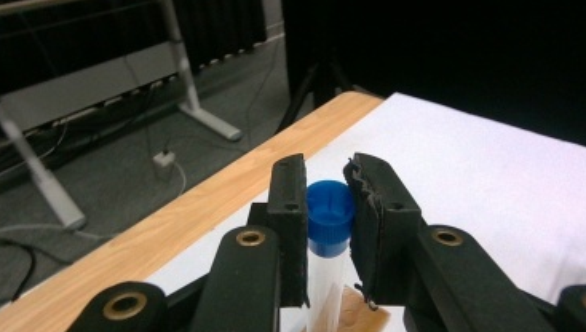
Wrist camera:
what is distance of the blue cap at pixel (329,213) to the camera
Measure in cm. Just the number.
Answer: 8.9
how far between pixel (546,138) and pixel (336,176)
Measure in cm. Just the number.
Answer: 30.2
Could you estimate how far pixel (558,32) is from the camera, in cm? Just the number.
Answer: 74.1
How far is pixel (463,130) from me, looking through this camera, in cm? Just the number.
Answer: 50.0
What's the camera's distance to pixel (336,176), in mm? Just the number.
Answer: 436
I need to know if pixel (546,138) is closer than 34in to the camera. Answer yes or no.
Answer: Yes
